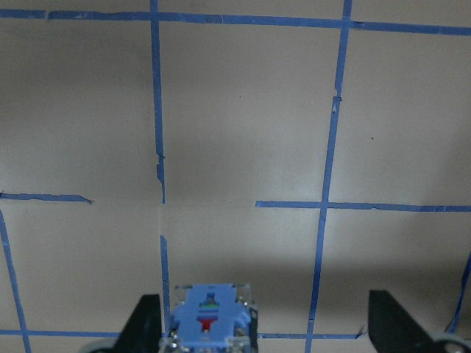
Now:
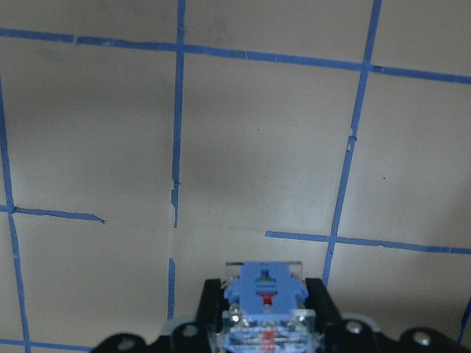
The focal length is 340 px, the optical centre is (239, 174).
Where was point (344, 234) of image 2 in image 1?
[336, 199]
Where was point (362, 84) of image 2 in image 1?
[343, 41]
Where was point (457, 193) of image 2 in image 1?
[447, 149]
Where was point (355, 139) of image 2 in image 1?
[339, 99]
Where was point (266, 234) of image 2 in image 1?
[257, 205]
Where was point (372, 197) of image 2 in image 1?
[361, 159]
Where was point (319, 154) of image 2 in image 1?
[304, 117]
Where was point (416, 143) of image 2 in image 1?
[403, 100]
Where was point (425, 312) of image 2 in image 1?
[423, 275]
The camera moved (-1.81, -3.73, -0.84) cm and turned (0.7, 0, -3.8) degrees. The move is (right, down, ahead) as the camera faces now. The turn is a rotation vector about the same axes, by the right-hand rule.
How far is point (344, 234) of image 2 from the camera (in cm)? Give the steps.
Same point in image 1: (336, 199)
Lens distortion: small
Without the rotation = (336, 199) rotated by (-0.7, 0, 3.8) degrees = (334, 210)
Disparity in y = 210 - 234 = -24 px
Pixels from centre = 210 - 174 = 36 px
Depth = (focal length * move down - pixels from centre * move ahead) / disparity = (340 * (-3.73) - 36 * (-0.84)) / (-24) = (-1268.2 - (-30.24)) / (-24) = -1237.96 / (-24) = 51.6 cm
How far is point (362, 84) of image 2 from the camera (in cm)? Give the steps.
Same point in image 1: (343, 41)
Lens distortion: small
Without the rotation = (343, 41) rotated by (-0.7, 0, 3.8) degrees = (351, 53)
Disparity in y = 53 - 84 = -31 px
Pixels from centre = 53 - 174 = -121 px
Depth = (focal length * move down - pixels from centre * move ahead) / disparity = (340 * (-3.73) - (-121) * (-0.84)) / (-31) = (-1268.2 - 101.64) / (-31) = -1369.84 / (-31) = 44.2 cm
